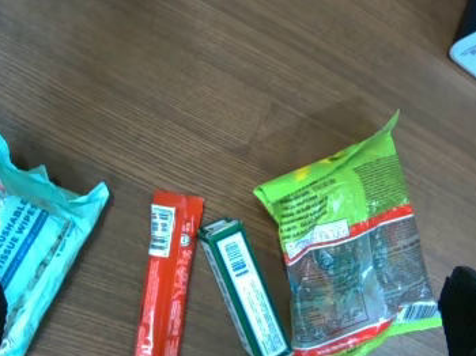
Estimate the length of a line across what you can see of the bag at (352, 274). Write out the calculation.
Actual size ≈ 14.3 cm
Edge pixels: (327, 157), (369, 351)
Size in pixels = √((369 - 327)² + (351 - 157)²) = 198 px
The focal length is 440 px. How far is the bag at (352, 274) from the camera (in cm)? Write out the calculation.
Distance = focal length · actual size / size in pixels = 440 · 14.3 / 198 = 31.8 cm
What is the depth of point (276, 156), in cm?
33.4
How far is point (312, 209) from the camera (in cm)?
29.7
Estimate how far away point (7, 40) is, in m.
0.279
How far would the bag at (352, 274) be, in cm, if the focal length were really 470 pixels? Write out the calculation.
Distance = focal length · actual size / size in pixels = 470 · 14.3 / 198 = 33.9 cm
